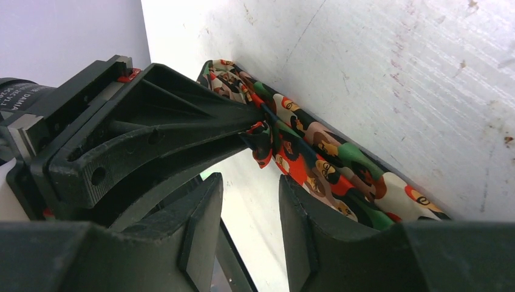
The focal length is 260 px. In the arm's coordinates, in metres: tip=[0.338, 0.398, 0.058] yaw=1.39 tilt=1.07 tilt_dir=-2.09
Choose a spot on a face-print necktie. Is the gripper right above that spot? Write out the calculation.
Face-print necktie: pixel (327, 159)
Going straight down, the gripper lands at: (295, 160)
Error right in the image ≈ 0.021 m
Error up in the image ≈ 0.013 m
Image right, in the arm's axes = (cos(yaw), sin(yaw)) = (cos(1.39), sin(1.39)) = (0.180, 0.984)
Image up, in the arm's axes = (-sin(yaw), cos(yaw)) = (-0.984, 0.180)
Move = error right × image right + error up × image up = 0.021 × (0.180, 0.984) + 0.013 × (-0.984, 0.180) = (-0.009, 0.023) m
New position = tip + move = (0.338, 0.398) + (-0.009, 0.023) = (0.329, 0.421) m
Length of the move = √((-0.009)² + 0.023²) = 0.025 m
Lined up (within 0.02 m)? 0.025 ≥ 0.02, so no
